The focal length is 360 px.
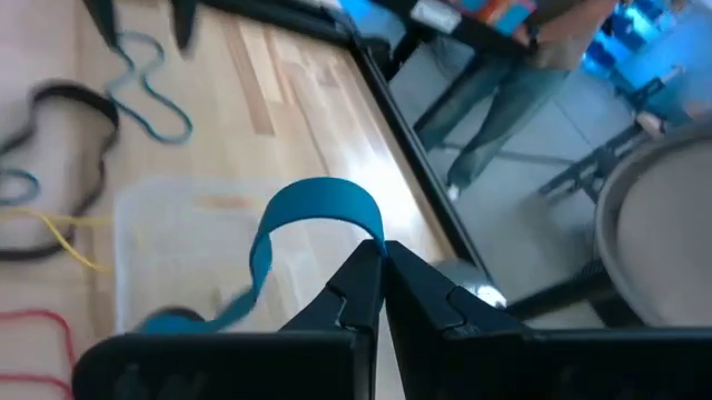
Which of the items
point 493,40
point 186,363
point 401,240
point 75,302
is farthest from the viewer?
point 493,40

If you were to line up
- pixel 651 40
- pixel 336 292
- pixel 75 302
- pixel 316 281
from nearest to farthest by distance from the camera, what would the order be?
pixel 336 292
pixel 75 302
pixel 316 281
pixel 651 40

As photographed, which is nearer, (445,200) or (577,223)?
(445,200)

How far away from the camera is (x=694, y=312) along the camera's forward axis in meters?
0.145

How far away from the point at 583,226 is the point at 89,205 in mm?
3347

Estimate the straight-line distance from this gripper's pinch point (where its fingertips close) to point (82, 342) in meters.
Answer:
0.197

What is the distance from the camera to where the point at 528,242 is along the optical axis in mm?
2307

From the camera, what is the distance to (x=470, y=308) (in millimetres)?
67

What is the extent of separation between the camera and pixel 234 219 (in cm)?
29.6

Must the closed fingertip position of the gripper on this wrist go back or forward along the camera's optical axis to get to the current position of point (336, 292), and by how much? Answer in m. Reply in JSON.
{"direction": "back", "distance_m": 0.038}

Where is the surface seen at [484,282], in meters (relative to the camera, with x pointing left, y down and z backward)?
(-0.133, 0.086, -0.369)

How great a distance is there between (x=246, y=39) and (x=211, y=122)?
0.545 ft

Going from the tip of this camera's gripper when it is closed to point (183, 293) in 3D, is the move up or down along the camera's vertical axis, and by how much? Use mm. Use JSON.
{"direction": "down", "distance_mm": 46}

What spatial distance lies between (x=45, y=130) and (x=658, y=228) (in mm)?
362

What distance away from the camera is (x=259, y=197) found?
324 mm

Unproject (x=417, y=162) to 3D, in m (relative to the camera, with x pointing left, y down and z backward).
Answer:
(-0.083, -0.047, -0.474)

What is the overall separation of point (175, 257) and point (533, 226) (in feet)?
8.518

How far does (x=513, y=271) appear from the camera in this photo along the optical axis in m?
2.041

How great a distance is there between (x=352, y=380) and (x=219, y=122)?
350mm

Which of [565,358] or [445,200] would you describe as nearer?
[565,358]

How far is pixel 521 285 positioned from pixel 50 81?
215.4 centimetres

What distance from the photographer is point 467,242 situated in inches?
16.51

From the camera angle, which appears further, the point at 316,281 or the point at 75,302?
the point at 316,281

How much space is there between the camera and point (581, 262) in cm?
252.2

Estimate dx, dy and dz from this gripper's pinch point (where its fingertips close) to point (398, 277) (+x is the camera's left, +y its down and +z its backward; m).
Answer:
(0.000, 0.000, 0.022)

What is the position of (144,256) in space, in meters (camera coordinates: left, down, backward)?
(0.142, 0.039, -0.244)

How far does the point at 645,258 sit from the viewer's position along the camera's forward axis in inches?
5.97
